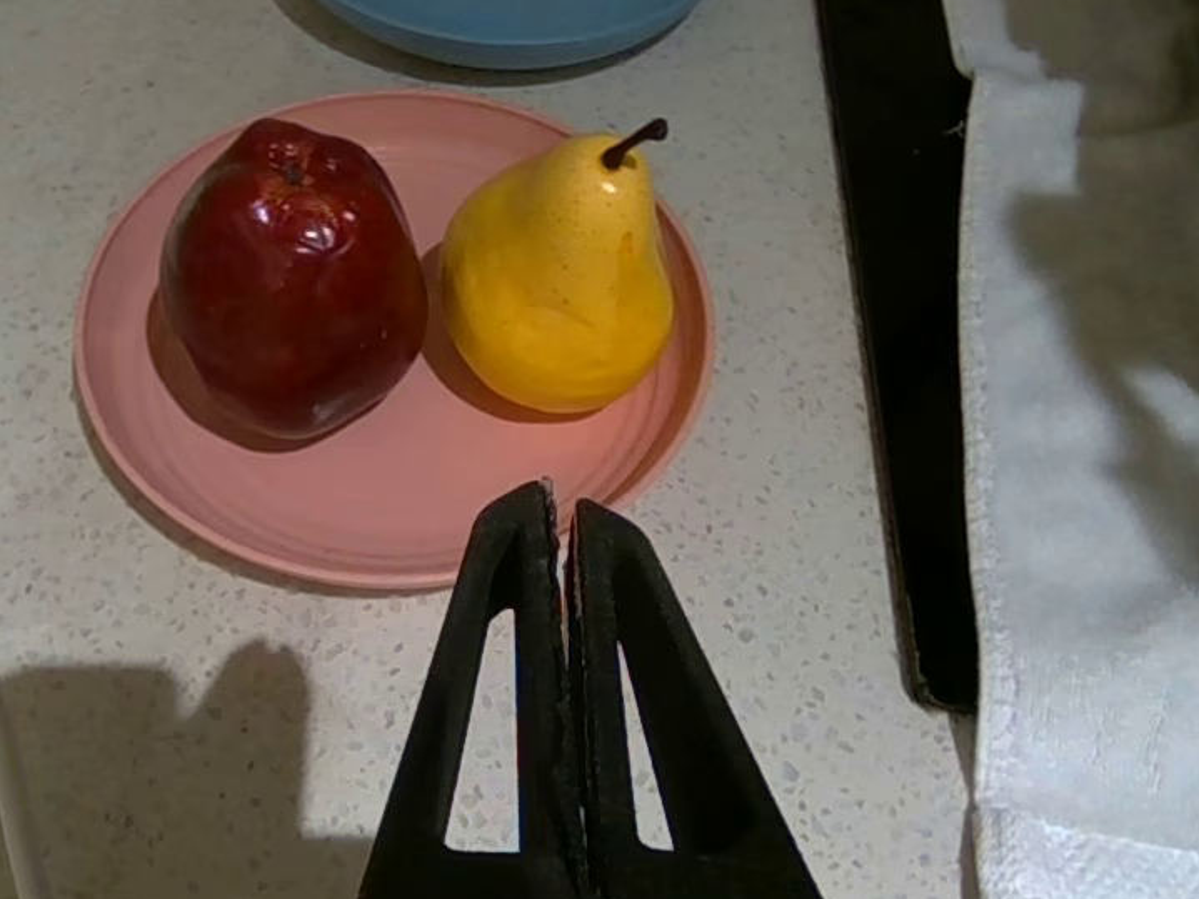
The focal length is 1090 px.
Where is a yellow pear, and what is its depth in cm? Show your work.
Pixel: (557, 276)
Opposite edges: (528, 157), (574, 413)
Apparent size = sqrt((574 - 528)^2 + (413 - 157)^2) = 260 px
Real size: about 7.4 cm
Depth = focal length * real size / apparent size = 1090 * 7.4 / 260 = 31.0 cm
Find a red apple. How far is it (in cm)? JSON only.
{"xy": [289, 276], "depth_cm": 27.5}
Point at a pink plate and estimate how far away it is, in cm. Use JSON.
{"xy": [374, 509], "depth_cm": 32.6}
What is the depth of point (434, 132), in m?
0.39
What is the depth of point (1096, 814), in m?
0.29
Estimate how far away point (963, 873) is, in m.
0.29
